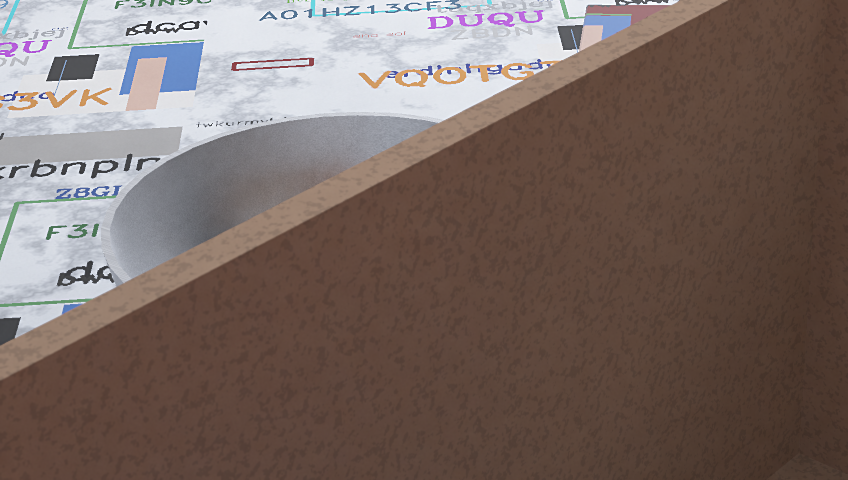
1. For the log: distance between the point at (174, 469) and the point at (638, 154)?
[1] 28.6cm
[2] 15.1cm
[2]
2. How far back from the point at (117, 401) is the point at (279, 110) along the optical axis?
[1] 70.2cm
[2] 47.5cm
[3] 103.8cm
[2]
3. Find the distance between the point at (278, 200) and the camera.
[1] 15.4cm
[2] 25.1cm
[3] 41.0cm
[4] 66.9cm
[4]
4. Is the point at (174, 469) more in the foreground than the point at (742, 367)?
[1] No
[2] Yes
[2]
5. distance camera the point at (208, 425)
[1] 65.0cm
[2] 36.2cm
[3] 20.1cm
[2]
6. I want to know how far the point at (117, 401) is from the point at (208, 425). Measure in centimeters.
2.6cm
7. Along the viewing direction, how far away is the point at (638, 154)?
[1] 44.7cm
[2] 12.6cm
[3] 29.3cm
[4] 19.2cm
[1]
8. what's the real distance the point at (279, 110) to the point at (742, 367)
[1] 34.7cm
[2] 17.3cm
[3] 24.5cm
[1]
